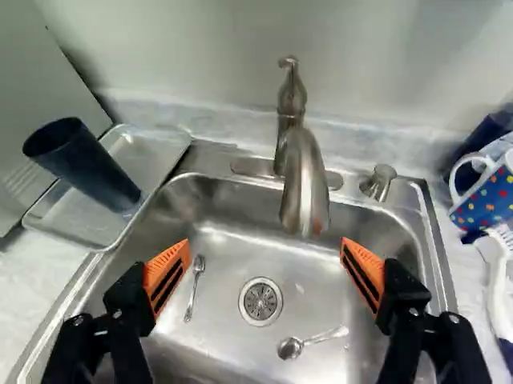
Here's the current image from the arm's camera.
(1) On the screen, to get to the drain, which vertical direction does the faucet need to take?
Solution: down
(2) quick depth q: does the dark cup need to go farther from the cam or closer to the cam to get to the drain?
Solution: farther
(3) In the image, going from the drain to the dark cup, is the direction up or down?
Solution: up
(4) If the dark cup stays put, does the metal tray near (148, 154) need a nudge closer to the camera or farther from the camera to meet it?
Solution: closer
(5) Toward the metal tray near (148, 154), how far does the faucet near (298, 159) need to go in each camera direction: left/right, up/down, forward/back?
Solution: 0.332 metres left, 0.078 metres up and 0.308 metres forward
